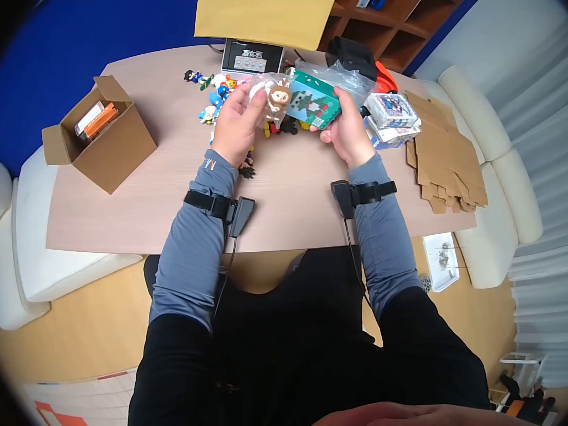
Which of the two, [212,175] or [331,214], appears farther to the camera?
[331,214]

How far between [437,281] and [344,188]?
147.5 cm

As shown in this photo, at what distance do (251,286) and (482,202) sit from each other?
4.220 ft

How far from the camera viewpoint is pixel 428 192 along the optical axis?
0.491 meters

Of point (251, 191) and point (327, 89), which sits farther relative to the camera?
point (251, 191)

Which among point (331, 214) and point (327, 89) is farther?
point (331, 214)

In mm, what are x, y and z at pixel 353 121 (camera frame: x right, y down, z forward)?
(114, -154, 329)

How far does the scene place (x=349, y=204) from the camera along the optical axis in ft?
1.247

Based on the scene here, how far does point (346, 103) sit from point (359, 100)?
23.2cm

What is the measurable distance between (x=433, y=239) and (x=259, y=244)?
4.980 feet

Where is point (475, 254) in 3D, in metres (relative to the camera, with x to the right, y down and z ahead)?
(1.672, 0.372, 1.340)

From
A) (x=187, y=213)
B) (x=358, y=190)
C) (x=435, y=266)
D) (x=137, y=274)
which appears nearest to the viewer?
(x=187, y=213)

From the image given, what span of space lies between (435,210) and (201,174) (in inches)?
23.25

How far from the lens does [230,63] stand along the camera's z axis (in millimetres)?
456

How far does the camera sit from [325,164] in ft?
1.552

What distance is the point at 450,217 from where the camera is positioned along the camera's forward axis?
533 mm

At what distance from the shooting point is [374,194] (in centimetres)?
35.4

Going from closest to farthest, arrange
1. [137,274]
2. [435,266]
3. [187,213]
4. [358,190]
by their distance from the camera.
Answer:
[187,213] < [358,190] < [137,274] < [435,266]

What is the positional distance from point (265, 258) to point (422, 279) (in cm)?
111.5

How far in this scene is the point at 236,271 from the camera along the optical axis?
1131 mm

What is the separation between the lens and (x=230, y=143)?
1.019 ft

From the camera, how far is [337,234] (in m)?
0.435

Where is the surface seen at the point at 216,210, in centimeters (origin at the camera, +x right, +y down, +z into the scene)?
(-10.5, -0.4, 32.8)
